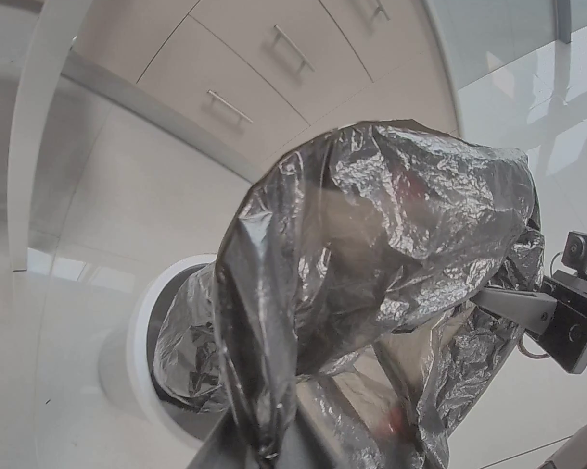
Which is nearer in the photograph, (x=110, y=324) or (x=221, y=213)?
(x=110, y=324)

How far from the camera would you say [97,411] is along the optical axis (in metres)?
0.253

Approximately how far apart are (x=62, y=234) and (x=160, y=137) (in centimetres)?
44.6

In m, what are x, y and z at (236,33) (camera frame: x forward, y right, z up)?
(0.473, -0.116, 0.461)

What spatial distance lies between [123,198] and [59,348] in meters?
0.341

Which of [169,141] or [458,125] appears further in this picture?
[458,125]

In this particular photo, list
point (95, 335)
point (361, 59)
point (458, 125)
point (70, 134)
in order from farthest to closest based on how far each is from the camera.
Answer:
point (458, 125)
point (361, 59)
point (70, 134)
point (95, 335)

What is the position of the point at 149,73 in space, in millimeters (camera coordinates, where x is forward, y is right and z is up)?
(490, -336, 405)

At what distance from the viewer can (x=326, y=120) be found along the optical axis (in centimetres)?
73.3

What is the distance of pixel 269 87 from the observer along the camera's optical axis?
610 mm

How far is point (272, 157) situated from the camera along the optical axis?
0.821 meters

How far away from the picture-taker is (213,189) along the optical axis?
2.510 ft

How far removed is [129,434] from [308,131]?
0.866m

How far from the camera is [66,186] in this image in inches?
14.59

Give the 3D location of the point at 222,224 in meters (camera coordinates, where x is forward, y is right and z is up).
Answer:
(0.723, -0.211, 0.032)

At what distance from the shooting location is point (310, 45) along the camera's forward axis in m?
0.531

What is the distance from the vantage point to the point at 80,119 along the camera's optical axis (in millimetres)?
448

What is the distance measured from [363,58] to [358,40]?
5.3cm

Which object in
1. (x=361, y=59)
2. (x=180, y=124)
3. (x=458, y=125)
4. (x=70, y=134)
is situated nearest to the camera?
(x=70, y=134)

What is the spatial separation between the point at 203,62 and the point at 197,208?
38.2 centimetres

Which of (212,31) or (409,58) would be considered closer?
(212,31)

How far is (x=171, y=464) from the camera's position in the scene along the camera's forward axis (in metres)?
0.292

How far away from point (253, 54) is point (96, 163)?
448 mm
